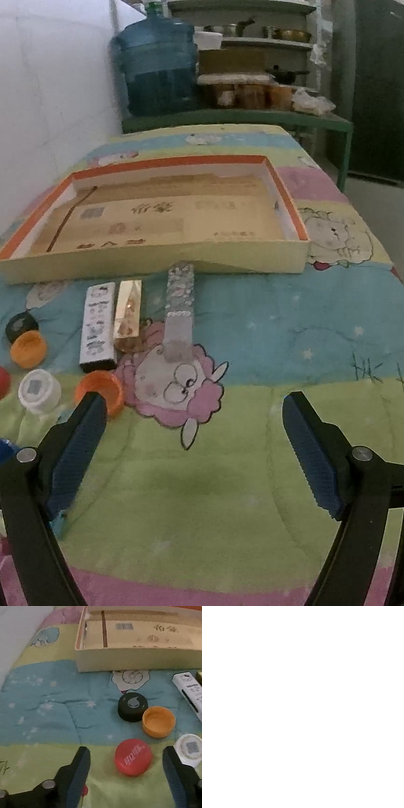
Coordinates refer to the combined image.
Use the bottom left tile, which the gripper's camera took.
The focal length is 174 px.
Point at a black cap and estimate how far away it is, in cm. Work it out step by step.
Location: (133, 707)
Endpoints: (118, 700), (143, 713)
Span in the image = √((143 − 118)² + (713 − 700)²) = 28 px
Real span ≈ 2.7 cm
Distance = focal length × real span ÷ span in the image = 174 × 2.7 ÷ 28 = 16.8 cm
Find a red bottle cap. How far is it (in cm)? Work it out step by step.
Location: (133, 760)
Endpoints: (115, 750), (150, 765)
Span in the image = √((150 − 115)² + (765 − 750)²) = 38 px
Real span ≈ 3.0 cm
Distance = focal length × real span ÷ span in the image = 174 × 3.0 ÷ 38 = 13.7 cm
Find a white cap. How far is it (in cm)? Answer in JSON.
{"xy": [191, 749], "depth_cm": 13.8}
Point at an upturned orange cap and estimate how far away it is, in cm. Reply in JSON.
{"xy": [158, 720], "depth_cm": 16.1}
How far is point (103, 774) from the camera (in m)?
0.130
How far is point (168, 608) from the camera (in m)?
0.364
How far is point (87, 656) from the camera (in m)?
0.190
